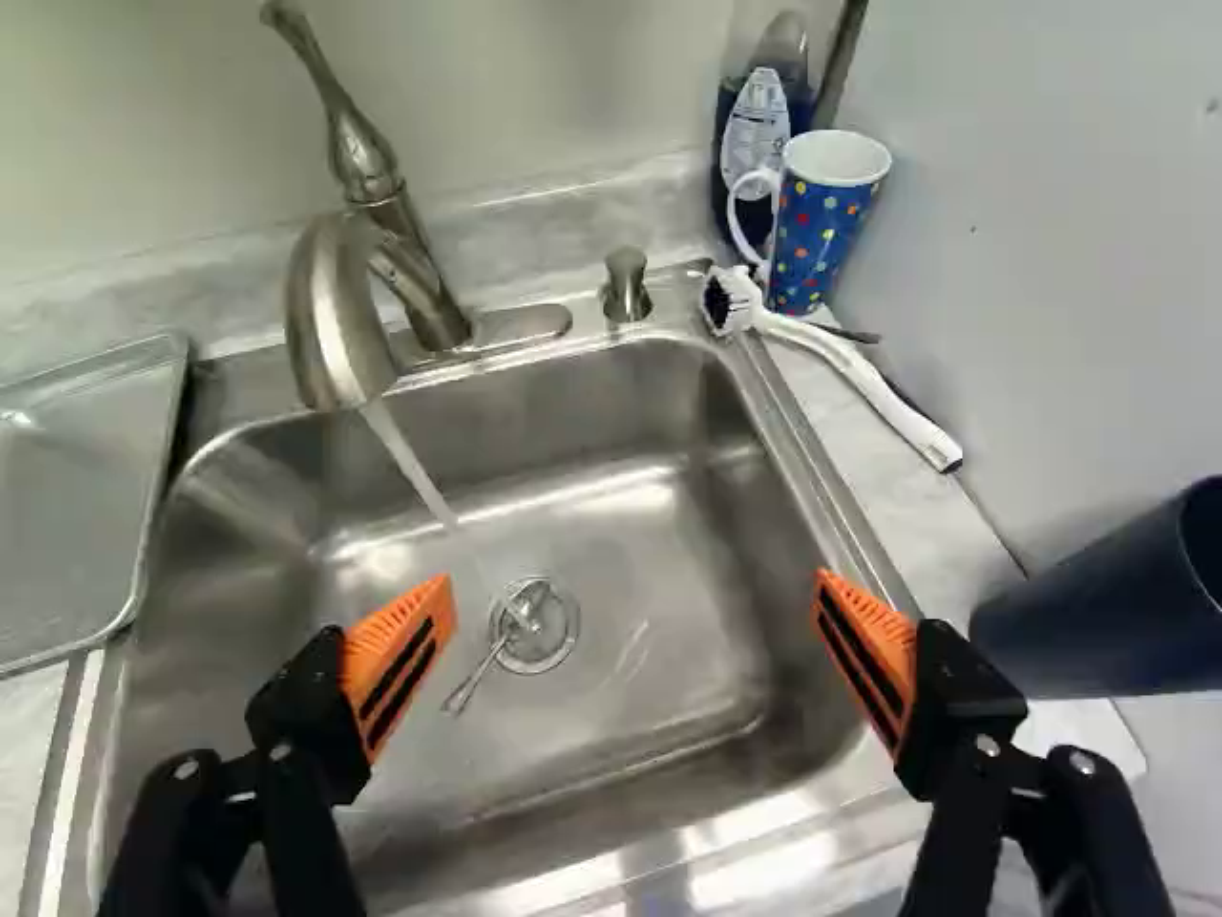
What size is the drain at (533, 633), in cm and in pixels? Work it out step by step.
True size ≈ 11.0 cm
Edge pixels: (533, 577), (533, 673)
Size in the image = 673 - 577 = 96 px
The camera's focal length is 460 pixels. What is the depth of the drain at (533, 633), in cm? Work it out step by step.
Depth = focal length × true size / size in the image = 460 × 11.0 / 96 = 52.7 cm
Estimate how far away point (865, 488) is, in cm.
38.5
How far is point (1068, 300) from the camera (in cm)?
27.6
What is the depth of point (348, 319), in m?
0.23
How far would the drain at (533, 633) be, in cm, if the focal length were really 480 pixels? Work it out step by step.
Depth = focal length × true size / size in the image = 480 × 11.0 / 96 = 55.0 cm
